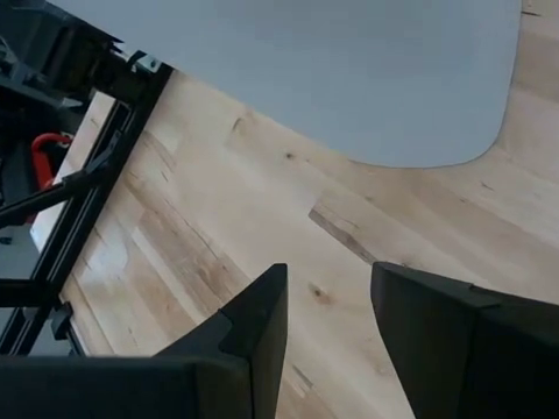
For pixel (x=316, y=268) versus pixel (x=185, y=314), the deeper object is pixel (x=185, y=314).
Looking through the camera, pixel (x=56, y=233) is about 62 centimetres away.
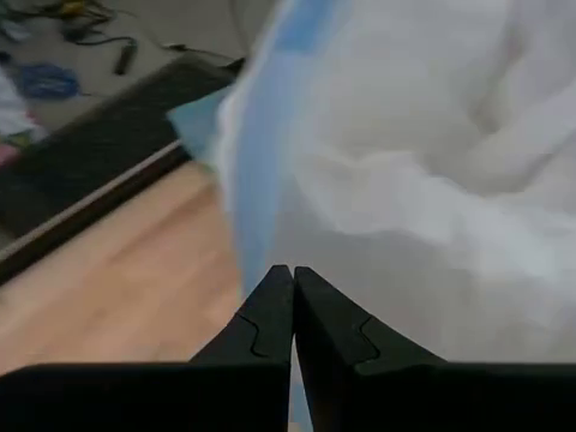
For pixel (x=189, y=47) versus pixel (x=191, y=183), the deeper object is pixel (x=189, y=47).
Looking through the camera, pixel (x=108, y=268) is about 43 centimetres away.
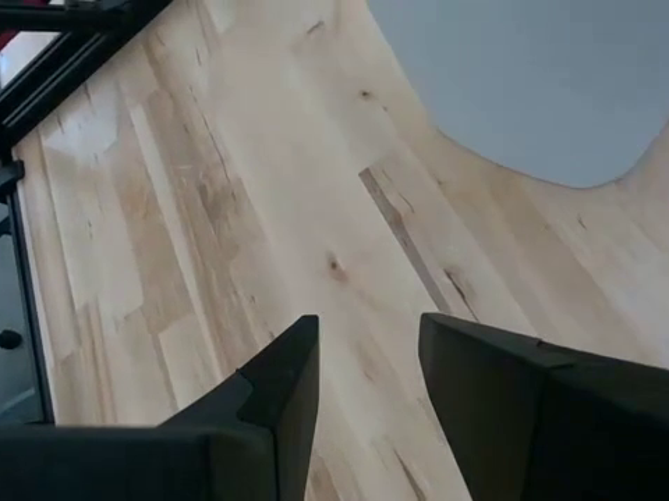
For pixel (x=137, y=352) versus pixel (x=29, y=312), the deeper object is pixel (x=29, y=312).
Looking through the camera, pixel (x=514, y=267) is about 29 centimetres away.
